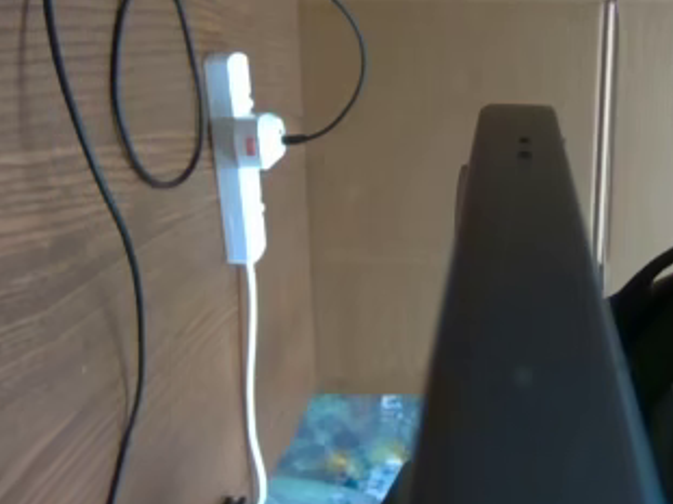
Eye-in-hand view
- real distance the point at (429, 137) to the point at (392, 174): 7.7 cm
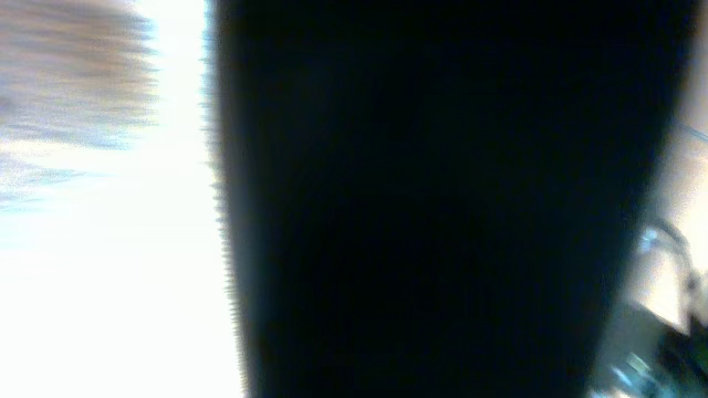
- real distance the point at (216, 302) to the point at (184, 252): 3.8 cm
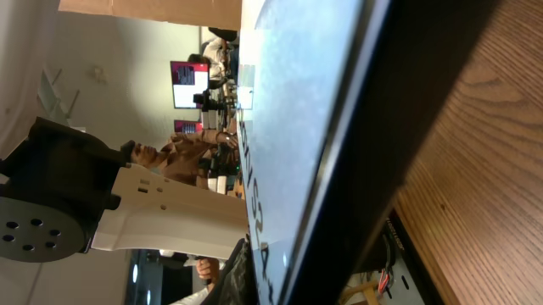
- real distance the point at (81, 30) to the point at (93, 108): 96.1 cm
